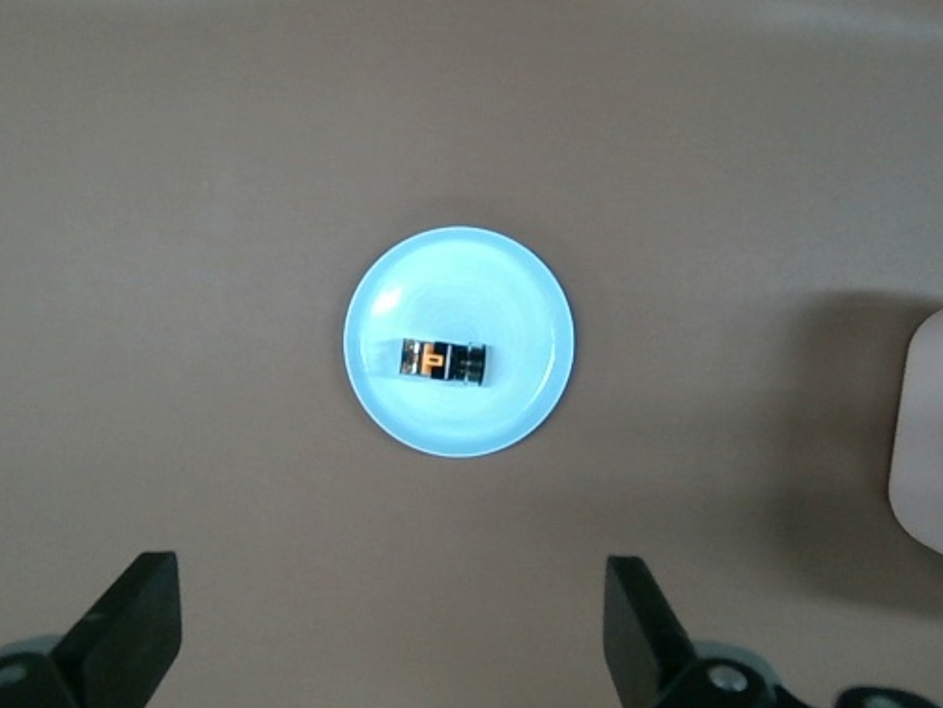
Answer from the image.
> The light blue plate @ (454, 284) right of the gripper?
yes
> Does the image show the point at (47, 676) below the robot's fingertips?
yes
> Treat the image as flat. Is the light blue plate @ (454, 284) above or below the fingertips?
above
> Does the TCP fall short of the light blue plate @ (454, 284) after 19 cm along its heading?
yes
